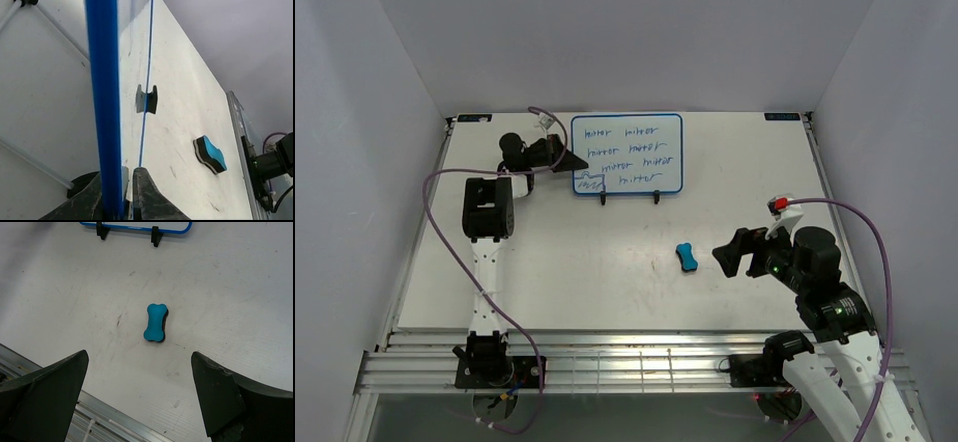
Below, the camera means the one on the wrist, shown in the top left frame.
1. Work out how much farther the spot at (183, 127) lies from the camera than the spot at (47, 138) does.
Approximately 25.4 centimetres
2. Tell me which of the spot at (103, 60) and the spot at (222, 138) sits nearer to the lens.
The spot at (103, 60)
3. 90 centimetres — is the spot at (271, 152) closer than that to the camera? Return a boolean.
True
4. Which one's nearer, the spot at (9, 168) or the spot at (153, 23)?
The spot at (9, 168)
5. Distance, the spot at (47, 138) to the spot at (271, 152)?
Approximately 63.0 centimetres
